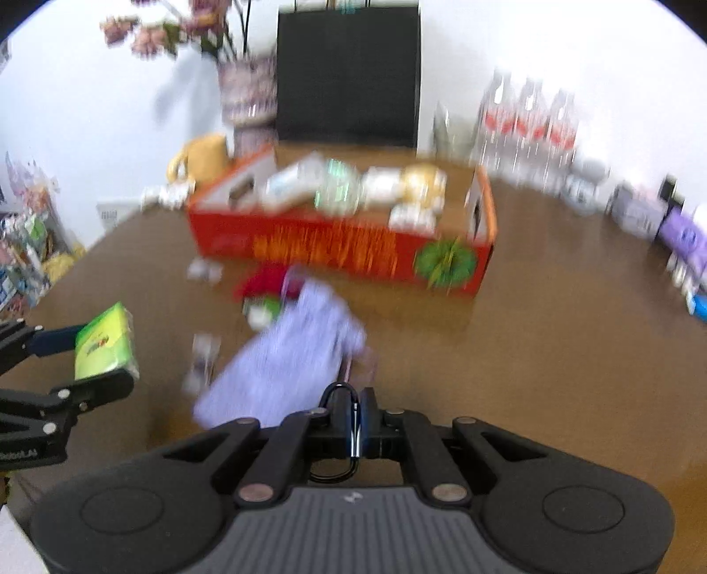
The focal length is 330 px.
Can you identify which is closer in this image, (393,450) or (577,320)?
(393,450)

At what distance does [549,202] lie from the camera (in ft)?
1.684

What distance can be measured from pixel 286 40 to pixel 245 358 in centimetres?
55.0

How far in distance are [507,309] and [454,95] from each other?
0.472 m

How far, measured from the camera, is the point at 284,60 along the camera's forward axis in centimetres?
44.1

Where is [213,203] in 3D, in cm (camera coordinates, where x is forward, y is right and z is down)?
(36.9, -17.9, -14.5)

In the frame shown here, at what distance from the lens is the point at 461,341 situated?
0.924 feet

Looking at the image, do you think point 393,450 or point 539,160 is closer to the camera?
point 393,450

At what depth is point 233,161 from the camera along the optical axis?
62.2cm

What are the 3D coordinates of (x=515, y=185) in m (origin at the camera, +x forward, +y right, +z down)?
(0.556, 0.317, -0.263)

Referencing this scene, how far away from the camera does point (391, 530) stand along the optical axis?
0.152 ft

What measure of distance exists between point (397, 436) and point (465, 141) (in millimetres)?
625

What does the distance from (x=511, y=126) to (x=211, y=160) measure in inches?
22.16

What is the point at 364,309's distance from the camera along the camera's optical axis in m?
0.309

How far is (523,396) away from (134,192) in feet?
4.072

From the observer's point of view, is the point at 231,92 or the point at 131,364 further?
the point at 231,92

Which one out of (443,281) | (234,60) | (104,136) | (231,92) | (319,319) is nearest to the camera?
(319,319)

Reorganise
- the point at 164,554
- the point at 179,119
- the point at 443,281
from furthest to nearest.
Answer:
the point at 179,119 → the point at 443,281 → the point at 164,554

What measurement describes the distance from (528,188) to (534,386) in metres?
0.475

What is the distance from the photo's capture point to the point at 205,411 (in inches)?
8.71

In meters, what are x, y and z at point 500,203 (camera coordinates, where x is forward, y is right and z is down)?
(0.487, 0.243, -0.191)

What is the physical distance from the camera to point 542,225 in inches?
17.39

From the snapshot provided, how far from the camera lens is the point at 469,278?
29.9 cm
